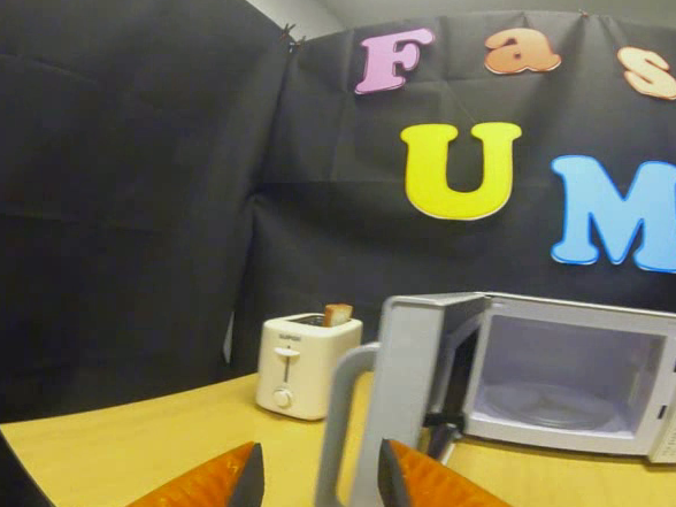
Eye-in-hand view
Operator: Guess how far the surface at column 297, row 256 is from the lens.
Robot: Around 42 in.
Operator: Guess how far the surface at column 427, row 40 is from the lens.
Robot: Around 41 in.
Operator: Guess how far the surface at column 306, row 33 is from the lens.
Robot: Around 53 in.
